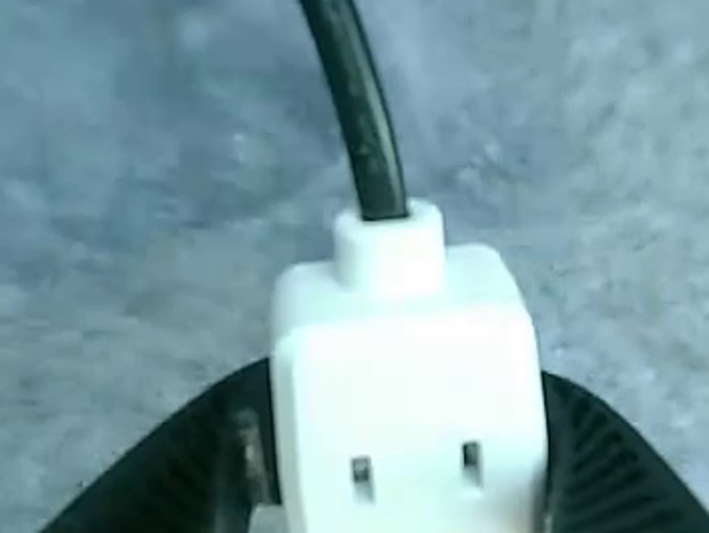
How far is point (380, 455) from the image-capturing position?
103 mm

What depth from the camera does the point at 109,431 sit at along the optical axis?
0.493ft

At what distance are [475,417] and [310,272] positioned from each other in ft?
0.086

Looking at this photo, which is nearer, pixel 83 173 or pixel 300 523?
pixel 300 523

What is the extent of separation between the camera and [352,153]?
101 millimetres

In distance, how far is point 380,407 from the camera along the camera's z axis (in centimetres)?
10.2

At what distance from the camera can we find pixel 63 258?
0.139 metres

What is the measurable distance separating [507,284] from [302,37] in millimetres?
48

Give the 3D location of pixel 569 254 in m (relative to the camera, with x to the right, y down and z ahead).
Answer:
(0.034, -0.002, 0.142)

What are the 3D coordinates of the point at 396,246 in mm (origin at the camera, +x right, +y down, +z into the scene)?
(5, -2, 102)

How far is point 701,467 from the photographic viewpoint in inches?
6.18

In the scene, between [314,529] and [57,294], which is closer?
[314,529]

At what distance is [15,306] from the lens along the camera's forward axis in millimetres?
142

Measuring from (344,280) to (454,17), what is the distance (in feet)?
0.149

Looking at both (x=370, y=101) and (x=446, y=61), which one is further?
(x=446, y=61)

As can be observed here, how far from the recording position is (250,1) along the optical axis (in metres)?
0.126

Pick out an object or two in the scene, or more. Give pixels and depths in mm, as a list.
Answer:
- white socket [410,479]: 105 mm

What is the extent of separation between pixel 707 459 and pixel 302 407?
3.48 inches
